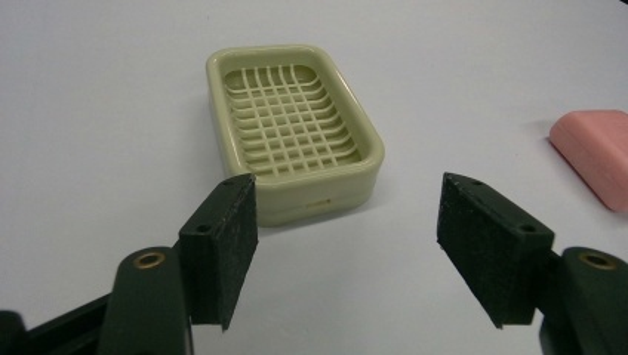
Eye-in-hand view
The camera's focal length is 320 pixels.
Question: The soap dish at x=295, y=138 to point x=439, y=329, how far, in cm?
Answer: The distance is about 12.6 centimetres.

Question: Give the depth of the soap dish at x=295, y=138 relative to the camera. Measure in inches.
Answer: Its depth is about 7.6 inches.

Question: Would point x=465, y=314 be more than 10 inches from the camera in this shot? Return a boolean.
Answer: False

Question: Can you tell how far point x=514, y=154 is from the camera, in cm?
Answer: 23.3 centimetres.

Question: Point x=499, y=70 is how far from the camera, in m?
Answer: Close to 0.306 metres.

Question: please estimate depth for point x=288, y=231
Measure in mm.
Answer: 173 millimetres.

